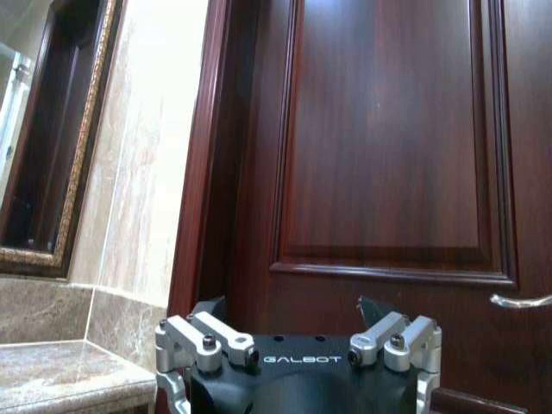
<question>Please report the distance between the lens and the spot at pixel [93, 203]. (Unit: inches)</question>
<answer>32.0in</answer>
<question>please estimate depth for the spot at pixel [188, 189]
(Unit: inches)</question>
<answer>24.7in</answer>
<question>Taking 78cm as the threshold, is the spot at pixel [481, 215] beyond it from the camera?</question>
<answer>nope</answer>
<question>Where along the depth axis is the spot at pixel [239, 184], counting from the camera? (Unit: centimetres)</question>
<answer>69.0cm</answer>
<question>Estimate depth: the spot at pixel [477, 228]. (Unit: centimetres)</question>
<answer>41.1cm</answer>
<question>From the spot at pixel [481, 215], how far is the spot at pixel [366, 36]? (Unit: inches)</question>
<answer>13.6in</answer>
